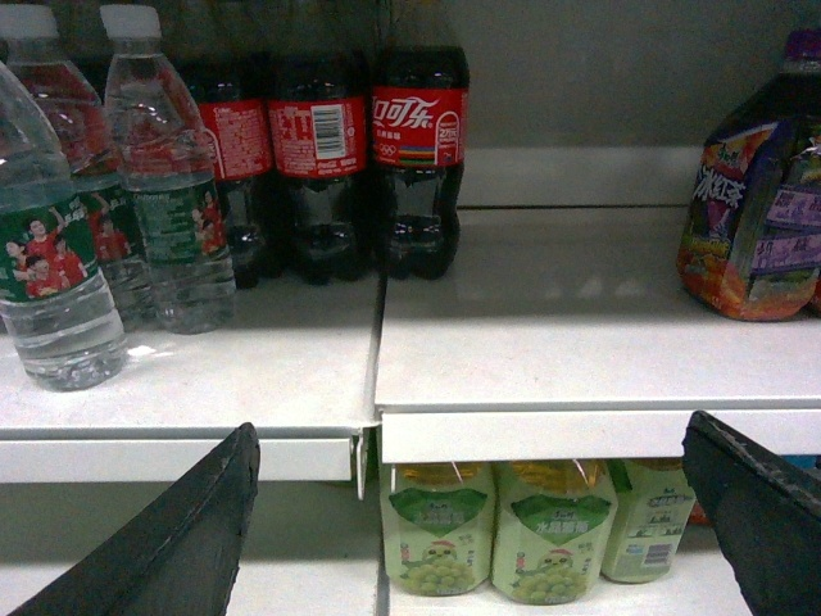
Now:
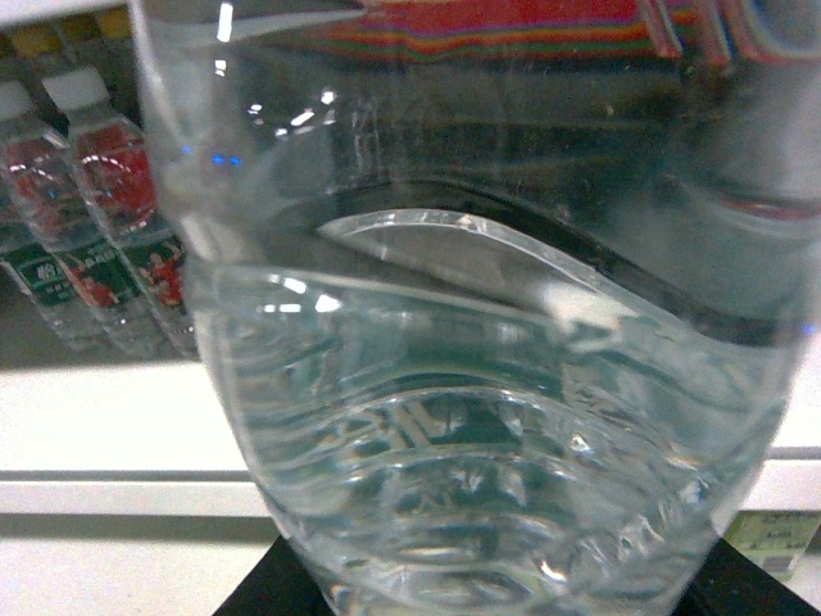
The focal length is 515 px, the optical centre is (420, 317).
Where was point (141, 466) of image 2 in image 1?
[9, 420]
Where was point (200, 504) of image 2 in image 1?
[78, 462]
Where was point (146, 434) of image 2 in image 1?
[17, 391]
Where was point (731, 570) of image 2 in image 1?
on the gripper
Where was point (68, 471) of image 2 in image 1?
out of view
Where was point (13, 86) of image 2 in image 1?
out of view
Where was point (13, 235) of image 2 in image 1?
out of view
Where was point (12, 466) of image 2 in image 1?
out of view
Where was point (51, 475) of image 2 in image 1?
out of view
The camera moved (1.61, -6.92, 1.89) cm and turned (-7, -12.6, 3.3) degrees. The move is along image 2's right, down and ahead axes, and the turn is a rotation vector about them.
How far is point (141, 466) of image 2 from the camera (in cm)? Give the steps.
Match in image 1: (9, 420)
Lens distortion: small
Corrected for the turn = (9, 420) rotated by (7, 12.6, -3.3) degrees = (178, 364)
Disparity in y = 364 - 466 = -102 px
Pixels from centre = 364 - 317 = 47 px
Depth = (focal length * move down - pixels from centre * move ahead) / disparity = (515 * (-6.92) - 47 * 1.89) / (-102) = (-3563.8 - 88.83) / (-102) = -3652.63 / (-102) = 35.8 cm
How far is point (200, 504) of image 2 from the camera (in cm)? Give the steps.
Match in image 1: (78, 462)
Lens distortion: small
Corrected for the turn = (78, 462) rotated by (7, 12.6, -3.3) degrees = (235, 398)
Disparity in y = 398 - 504 = -106 px
Pixels from centre = 398 - 317 = 81 px
Depth = (focal length * move down - pixels from centre * move ahead) / disparity = (515 * (-6.92) - 81 * 1.89) / (-106) = (-3563.8 - 153.09) / (-106) = -3716.89 / (-106) = 35.1 cm
